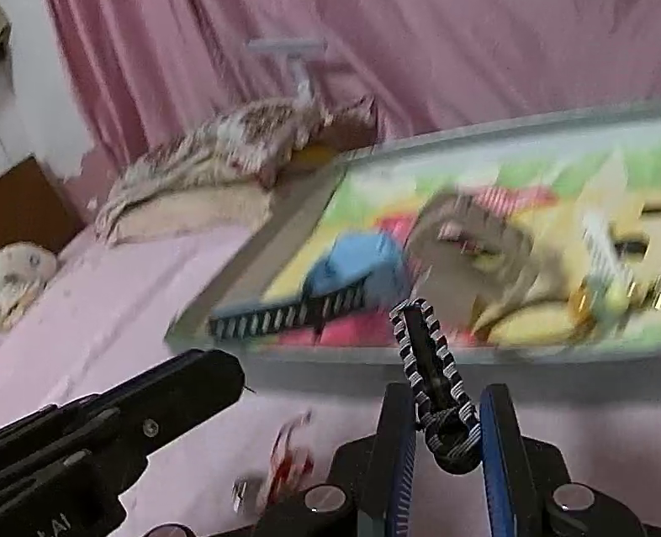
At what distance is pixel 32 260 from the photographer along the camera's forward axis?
209.4 centimetres

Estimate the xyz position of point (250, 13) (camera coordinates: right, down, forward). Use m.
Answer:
(-0.264, -0.727, 1.365)

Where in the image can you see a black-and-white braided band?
(433, 374)

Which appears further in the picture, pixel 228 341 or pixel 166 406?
pixel 228 341

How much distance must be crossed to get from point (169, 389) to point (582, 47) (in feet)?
3.96

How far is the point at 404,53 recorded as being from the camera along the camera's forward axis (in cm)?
122.9

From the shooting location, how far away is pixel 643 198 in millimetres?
270

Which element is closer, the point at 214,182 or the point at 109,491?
the point at 109,491

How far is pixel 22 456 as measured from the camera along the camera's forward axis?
14.5cm

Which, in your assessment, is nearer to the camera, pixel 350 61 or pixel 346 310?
pixel 346 310

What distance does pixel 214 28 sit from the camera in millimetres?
1402

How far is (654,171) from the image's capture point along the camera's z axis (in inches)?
11.47

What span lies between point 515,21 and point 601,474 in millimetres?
1175

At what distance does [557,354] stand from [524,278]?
0.07 meters

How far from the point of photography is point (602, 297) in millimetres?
195

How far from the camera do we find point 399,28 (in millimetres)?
1201

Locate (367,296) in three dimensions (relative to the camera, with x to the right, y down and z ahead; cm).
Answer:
(1.8, 1.4, 25.2)

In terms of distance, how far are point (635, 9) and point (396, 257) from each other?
106.5 cm
